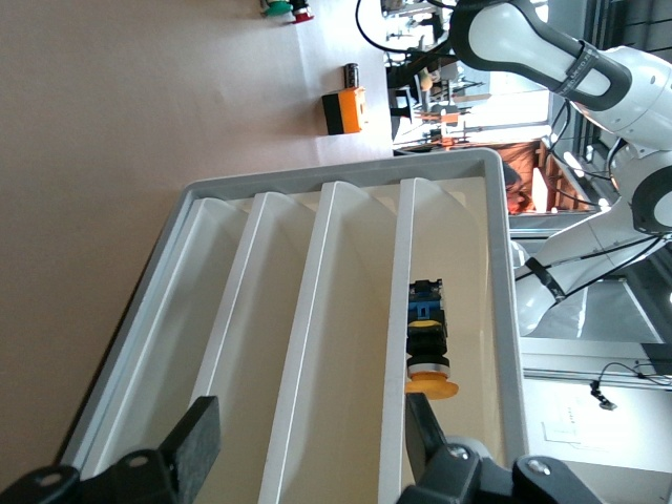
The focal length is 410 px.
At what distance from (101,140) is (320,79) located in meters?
0.540

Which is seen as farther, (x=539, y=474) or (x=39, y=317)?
(x=39, y=317)

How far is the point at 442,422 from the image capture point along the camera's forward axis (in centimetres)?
26.1

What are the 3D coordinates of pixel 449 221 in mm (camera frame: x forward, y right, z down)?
(347, 94, -30)

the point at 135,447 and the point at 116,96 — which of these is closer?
the point at 135,447

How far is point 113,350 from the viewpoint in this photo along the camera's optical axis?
30.7 cm

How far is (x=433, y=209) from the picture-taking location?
33.8 cm

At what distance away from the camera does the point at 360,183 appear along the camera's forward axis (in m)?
0.346

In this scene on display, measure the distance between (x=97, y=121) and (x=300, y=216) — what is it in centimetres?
17.7

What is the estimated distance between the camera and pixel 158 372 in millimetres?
324

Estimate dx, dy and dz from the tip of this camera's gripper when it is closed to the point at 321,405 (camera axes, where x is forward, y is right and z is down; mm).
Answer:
(126, -2, 44)

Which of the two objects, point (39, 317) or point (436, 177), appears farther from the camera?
point (436, 177)

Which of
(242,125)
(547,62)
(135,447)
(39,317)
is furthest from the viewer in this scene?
(547,62)

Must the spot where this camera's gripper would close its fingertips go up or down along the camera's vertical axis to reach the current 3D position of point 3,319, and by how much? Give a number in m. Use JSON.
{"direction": "up", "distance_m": 0.025}

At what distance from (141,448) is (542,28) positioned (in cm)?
64.2

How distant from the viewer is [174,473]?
116 mm

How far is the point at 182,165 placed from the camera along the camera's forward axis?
0.392m

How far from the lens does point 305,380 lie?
27.6 cm

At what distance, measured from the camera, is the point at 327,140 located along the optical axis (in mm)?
796

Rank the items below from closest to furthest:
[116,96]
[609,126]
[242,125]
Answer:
[116,96] → [242,125] → [609,126]

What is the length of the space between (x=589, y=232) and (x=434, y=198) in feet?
1.777

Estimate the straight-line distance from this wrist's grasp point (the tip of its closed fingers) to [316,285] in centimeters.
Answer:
13.9

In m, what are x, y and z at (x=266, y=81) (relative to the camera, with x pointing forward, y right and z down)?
(0.557, -0.100, -0.241)

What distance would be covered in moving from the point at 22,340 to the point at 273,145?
1.327ft

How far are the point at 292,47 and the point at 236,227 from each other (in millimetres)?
390

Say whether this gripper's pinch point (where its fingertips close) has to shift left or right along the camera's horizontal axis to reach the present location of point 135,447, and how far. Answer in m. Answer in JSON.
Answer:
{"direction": "left", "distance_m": 0.139}

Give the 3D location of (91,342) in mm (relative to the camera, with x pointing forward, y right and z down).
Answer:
(296, -181, 63)
